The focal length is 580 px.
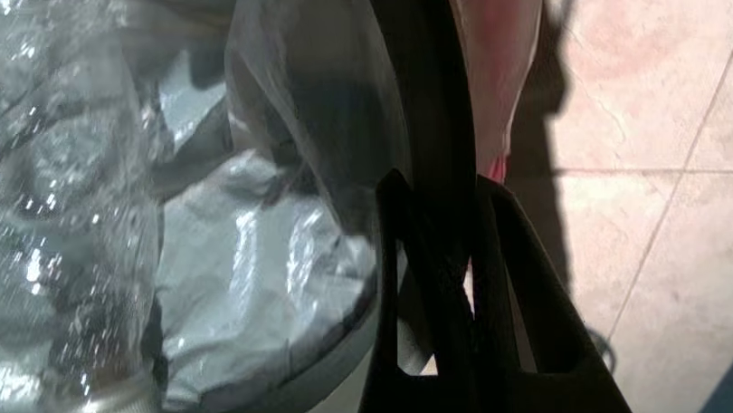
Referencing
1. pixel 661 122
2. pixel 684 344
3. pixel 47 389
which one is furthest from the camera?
pixel 684 344

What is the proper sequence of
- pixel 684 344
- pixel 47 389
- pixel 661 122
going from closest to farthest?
pixel 47 389
pixel 661 122
pixel 684 344

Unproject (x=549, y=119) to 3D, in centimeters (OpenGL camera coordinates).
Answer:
(14.3, 6.8, -44.8)

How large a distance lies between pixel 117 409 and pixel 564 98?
1.218 feet

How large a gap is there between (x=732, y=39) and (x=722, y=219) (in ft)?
0.612

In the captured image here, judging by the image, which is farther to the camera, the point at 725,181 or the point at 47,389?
the point at 725,181

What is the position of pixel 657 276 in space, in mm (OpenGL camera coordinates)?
(291, -70, -563)

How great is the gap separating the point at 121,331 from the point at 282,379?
0.171ft

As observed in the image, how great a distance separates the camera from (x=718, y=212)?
20.20 inches

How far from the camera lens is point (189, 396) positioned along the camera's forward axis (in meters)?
0.179

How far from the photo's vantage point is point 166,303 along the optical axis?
0.597ft

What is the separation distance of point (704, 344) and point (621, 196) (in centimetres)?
27.0

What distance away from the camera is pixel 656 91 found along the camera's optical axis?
1.428 ft

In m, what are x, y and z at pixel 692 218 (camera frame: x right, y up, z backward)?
(0.301, -0.011, -0.516)

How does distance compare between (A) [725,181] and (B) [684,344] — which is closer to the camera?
(A) [725,181]

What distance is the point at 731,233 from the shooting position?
53.0 centimetres

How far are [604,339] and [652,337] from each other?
0.057m

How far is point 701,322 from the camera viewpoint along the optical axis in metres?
0.612

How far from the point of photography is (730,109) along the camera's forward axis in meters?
0.446

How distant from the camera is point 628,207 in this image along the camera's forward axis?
50.6cm

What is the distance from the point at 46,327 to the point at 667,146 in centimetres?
45.6

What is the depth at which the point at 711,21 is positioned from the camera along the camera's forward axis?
40.0 centimetres
